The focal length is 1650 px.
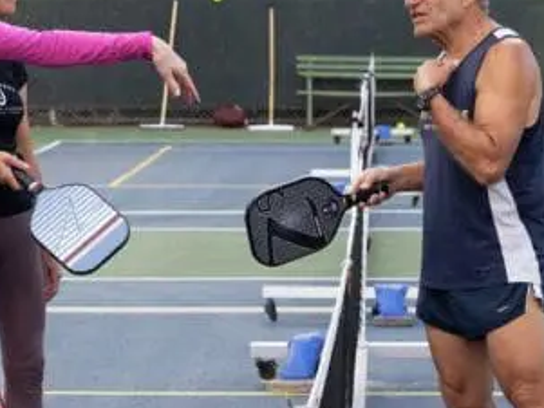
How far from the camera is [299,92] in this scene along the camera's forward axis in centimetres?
2330

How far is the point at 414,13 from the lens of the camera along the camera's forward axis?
495 centimetres

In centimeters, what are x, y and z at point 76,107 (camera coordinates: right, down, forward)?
(-277, -137, 2359)

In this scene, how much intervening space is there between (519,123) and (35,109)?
19.3 m

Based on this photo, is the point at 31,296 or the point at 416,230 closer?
the point at 31,296

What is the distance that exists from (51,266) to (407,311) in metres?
4.07

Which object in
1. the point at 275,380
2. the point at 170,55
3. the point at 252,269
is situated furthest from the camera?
the point at 252,269

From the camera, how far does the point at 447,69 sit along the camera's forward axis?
4908mm

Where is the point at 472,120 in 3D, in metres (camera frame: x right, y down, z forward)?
(0.59, -0.25, 4.87)

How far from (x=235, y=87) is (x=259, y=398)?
15.9 meters

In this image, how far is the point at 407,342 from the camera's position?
345 inches

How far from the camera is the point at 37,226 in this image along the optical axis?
533cm

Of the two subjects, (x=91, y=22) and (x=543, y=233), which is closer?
(x=543, y=233)

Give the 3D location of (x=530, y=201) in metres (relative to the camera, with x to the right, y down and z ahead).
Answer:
(0.78, -0.01, 4.97)

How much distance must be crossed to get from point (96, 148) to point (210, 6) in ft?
13.5

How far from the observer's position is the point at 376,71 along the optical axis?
22.6 m

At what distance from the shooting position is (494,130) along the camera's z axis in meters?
4.77

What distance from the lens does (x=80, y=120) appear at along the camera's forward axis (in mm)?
23600

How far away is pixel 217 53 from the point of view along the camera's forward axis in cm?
2340

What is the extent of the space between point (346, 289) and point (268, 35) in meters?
18.3

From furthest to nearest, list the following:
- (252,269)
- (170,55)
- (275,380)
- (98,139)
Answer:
(98,139), (252,269), (275,380), (170,55)

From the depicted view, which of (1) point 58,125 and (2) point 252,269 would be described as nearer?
(2) point 252,269

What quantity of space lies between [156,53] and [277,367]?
3361 mm
